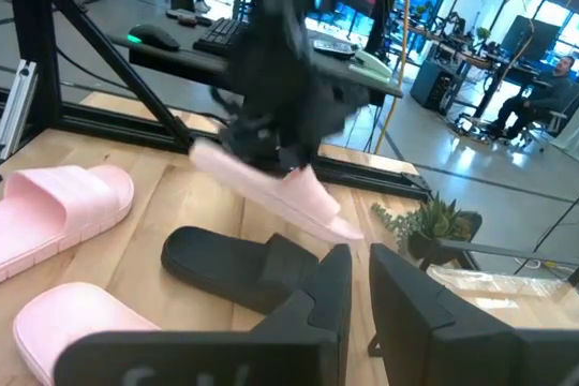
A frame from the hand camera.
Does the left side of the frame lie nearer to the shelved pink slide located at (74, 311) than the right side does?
Yes
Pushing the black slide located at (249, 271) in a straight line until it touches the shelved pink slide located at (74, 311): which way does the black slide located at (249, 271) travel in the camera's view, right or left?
Left
